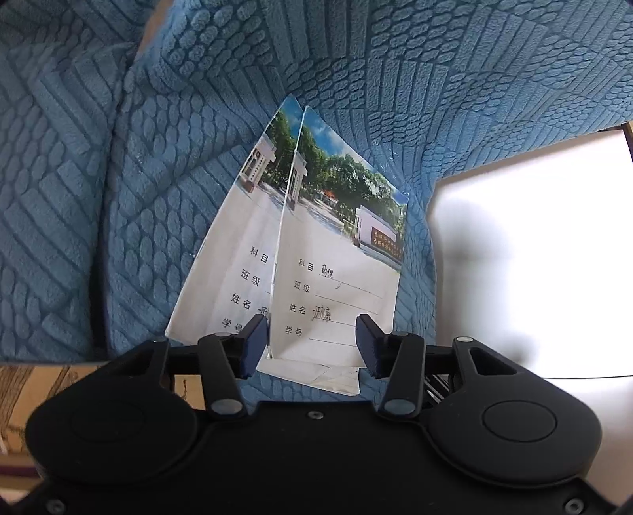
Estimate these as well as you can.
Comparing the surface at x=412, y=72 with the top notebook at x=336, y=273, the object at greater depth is the top notebook at x=336, y=273.
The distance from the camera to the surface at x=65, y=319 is 10.1 centimeters.
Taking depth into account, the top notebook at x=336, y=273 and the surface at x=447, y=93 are 17.1 centimeters apart.
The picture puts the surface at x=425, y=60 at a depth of 15.8 centimeters.
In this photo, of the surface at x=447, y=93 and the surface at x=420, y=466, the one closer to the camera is the surface at x=420, y=466.
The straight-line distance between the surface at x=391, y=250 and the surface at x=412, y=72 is 17.5 centimeters.
